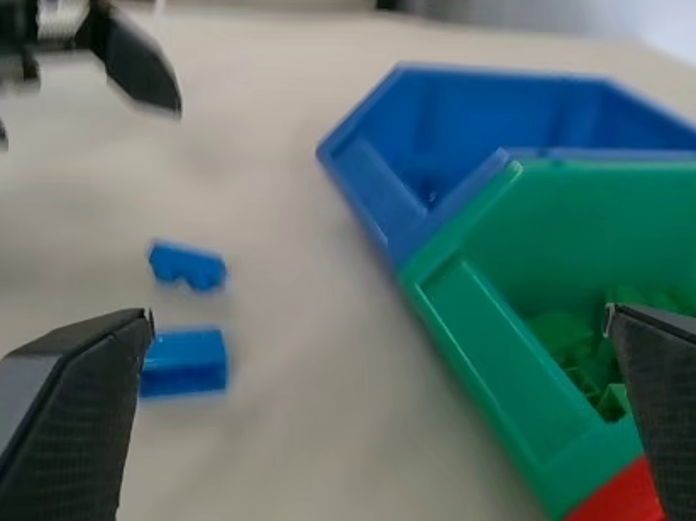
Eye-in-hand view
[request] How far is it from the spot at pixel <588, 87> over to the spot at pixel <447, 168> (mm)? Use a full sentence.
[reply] The estimated distance from the spot at pixel <447, 168> to the spot at pixel <588, 87> is 98 millimetres.
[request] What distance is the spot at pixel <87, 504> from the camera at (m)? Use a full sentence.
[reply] From the viewpoint of this photo, the spot at pixel <87, 504> is 0.076 metres away.
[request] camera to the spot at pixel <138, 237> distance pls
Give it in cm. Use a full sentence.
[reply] In this image, the depth of the spot at pixel <138, 237> is roughly 31.0 centimetres.
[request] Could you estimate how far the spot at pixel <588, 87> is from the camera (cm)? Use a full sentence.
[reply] The camera is separated from the spot at pixel <588, 87> by 38.7 centimetres.
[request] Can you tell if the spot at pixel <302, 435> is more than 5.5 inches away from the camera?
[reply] Yes.
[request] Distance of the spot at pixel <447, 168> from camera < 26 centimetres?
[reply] No.
